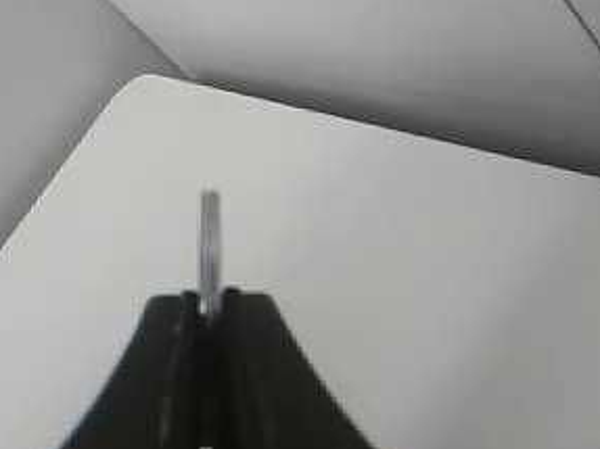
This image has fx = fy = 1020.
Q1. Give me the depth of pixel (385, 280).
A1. approximately 44.2 centimetres

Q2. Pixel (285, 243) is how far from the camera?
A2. approximately 50.1 centimetres

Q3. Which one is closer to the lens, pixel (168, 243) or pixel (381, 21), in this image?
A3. pixel (381, 21)

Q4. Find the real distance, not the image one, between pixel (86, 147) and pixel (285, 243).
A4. approximately 25.9 centimetres

